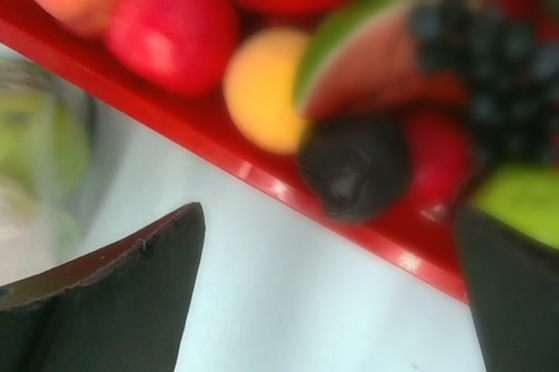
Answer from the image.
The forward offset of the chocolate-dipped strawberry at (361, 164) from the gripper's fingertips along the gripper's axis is 5.2 cm.
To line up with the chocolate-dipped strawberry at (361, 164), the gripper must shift right.
